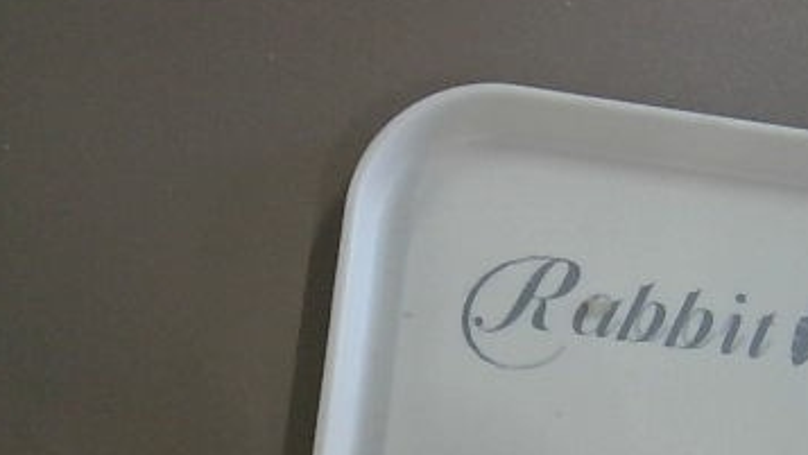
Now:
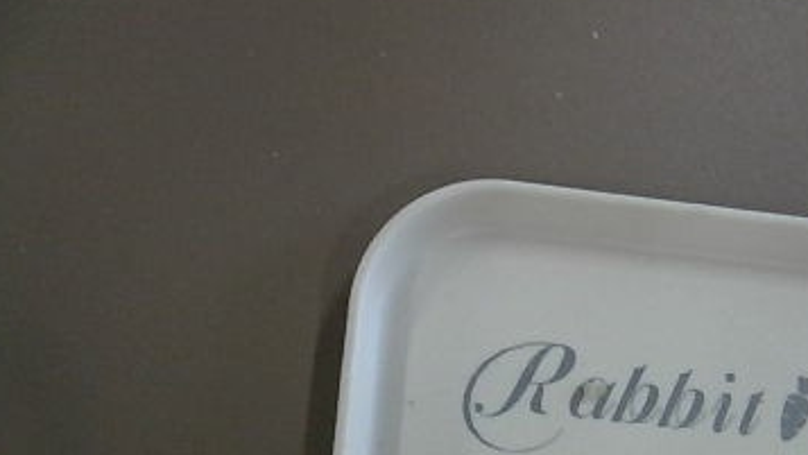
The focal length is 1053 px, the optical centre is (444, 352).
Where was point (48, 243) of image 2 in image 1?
[33, 140]
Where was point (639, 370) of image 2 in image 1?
[646, 287]
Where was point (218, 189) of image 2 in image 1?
[211, 89]
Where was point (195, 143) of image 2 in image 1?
[188, 42]
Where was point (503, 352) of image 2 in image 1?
[504, 265]
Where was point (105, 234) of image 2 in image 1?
[92, 132]
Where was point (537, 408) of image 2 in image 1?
[539, 324]
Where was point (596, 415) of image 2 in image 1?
[600, 333]
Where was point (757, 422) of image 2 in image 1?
[767, 344]
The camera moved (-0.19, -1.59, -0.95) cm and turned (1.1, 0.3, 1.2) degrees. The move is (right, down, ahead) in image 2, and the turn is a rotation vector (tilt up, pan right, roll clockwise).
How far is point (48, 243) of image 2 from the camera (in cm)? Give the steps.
Same point in image 1: (33, 140)
Lens distortion: small
Without the rotation = (33, 140) rotated by (-1.1, -0.3, -1.2) degrees = (24, 169)
Disparity in y = 169 - 243 = -74 px
Pixels from centre = 169 - 352 = -183 px
Depth = (focal length * move down - pixels from centre * move ahead) / disparity = (1053 * (-1.59) - (-183) * (-0.95)) / (-74) = (-1674.27 - 173.85) / (-74) = -1848.12 / (-74) = 25.0 cm
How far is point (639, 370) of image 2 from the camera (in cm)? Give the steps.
Same point in image 1: (646, 287)
Lens distortion: small
Without the rotation = (646, 287) rotated by (-1.1, -0.3, -1.2) degrees = (639, 303)
Disparity in y = 303 - 370 = -67 px
Pixels from centre = 303 - 352 = -49 px
Depth = (focal length * move down - pixels from centre * move ahead) / disparity = (1053 * (-1.59) - (-49) * (-0.95)) / (-67) = (-1674.27 - 46.55) / (-67) = -1720.82 / (-67) = 25.7 cm
